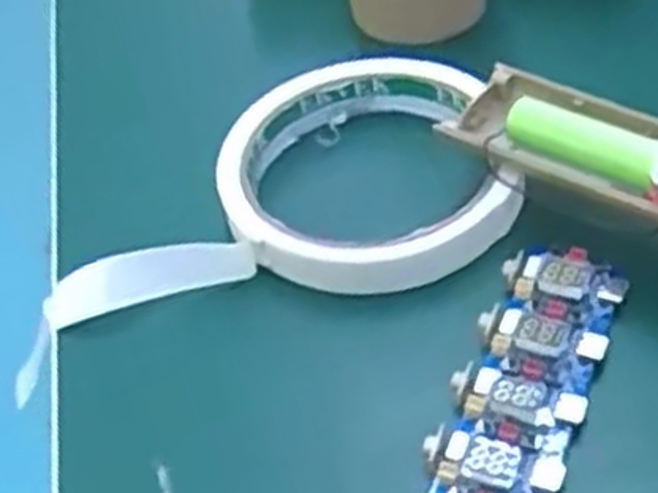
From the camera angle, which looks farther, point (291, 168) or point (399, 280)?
point (291, 168)

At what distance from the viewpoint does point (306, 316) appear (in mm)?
332

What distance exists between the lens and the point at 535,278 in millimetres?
313

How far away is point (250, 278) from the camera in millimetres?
340

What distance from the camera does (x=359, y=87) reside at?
0.377 m

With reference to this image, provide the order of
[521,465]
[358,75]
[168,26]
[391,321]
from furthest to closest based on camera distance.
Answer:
[168,26] > [358,75] > [391,321] > [521,465]

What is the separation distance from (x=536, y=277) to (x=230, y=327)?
92 mm

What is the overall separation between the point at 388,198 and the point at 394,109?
3.7cm

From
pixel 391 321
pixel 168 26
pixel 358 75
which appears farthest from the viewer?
pixel 168 26

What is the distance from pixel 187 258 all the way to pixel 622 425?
13.5 centimetres

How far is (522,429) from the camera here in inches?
11.20

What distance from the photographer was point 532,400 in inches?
11.38

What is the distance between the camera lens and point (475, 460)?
10.97 inches

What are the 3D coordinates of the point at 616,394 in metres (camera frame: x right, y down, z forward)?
(0.081, 0.042, 0.312)

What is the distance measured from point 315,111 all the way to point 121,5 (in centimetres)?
90.8

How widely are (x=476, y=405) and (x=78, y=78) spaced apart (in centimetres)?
100.0

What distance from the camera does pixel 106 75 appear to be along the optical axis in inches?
48.85

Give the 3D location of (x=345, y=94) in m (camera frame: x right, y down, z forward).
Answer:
(0.006, -0.051, 0.378)

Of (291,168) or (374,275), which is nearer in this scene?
(374,275)

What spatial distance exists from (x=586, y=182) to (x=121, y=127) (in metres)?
0.999

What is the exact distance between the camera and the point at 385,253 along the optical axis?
32.2 centimetres

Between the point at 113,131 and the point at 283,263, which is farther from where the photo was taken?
the point at 113,131

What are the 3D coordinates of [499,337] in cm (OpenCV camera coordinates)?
(4.7, 2.5, 30.5)
